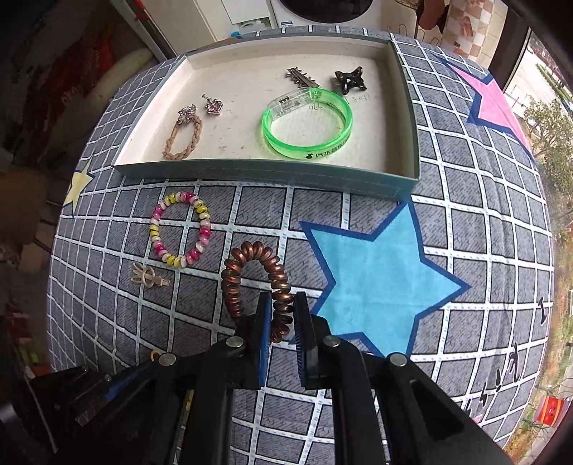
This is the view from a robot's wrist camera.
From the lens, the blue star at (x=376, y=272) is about 14.0 centimeters away.
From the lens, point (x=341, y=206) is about 15.5 centimeters away.
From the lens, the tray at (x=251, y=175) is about 16.0 centimeters away.
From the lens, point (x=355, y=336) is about 13.3 centimeters away.
